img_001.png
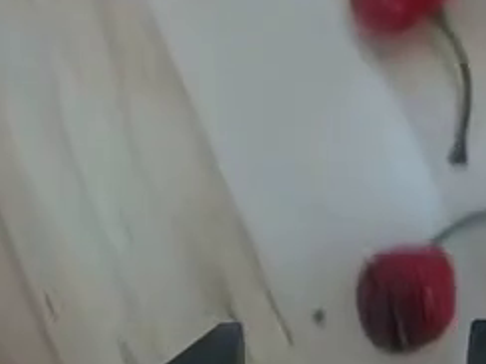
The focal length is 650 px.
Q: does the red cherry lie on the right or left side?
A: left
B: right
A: B: right
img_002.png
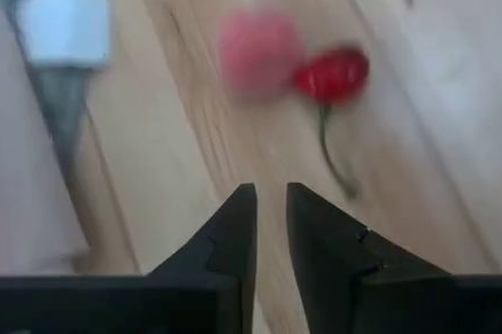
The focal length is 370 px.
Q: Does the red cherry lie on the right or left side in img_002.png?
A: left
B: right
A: B: right
